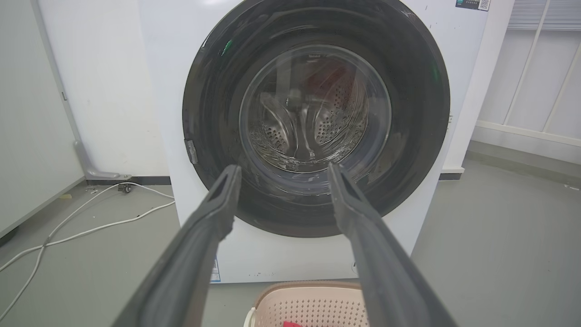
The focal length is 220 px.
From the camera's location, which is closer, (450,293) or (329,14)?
(329,14)

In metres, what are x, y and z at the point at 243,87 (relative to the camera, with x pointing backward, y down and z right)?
(-0.410, -0.128, -0.082)

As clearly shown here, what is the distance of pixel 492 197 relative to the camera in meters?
1.081

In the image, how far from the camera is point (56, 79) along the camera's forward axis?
0.892m

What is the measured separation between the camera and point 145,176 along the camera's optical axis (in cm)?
113.2

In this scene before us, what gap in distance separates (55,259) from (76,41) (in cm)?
82.1

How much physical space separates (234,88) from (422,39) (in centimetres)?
32.3

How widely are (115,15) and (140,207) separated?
0.781 meters

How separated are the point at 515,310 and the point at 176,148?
3.199ft

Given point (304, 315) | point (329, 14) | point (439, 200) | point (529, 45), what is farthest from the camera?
point (529, 45)

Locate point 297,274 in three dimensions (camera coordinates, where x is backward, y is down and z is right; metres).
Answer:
(-0.623, 0.327, 0.027)

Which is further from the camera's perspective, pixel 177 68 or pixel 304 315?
pixel 304 315

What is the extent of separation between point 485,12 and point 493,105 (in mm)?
1679

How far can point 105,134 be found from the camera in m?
1.023

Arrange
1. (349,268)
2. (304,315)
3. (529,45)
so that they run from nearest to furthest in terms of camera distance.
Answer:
(304,315) → (349,268) → (529,45)

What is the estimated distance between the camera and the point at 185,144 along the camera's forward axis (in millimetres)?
414

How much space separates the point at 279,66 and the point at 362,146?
25.7cm

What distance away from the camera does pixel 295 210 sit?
0.503 metres

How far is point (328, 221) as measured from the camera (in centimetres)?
50.8

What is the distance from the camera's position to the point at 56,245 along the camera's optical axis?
0.769 meters

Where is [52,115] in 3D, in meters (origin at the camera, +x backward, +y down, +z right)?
(-0.895, -0.178, -0.989)

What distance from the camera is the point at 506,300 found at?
1.982 feet

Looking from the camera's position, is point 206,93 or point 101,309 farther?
point 101,309
